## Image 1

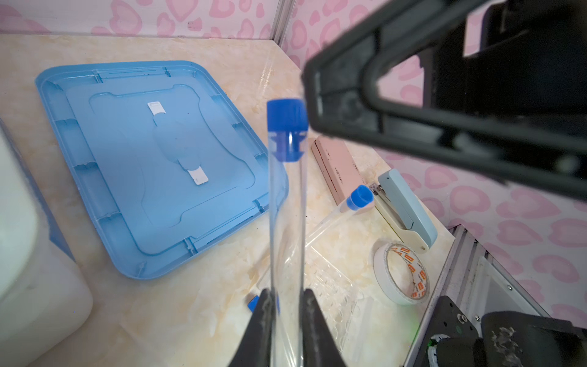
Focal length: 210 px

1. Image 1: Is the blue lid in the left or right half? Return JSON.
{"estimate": "left"}
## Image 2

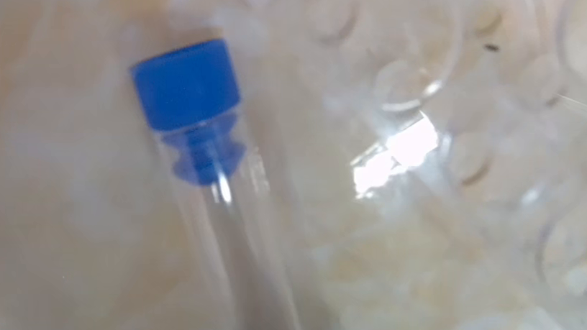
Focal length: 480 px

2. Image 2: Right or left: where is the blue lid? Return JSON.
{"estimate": "left"}
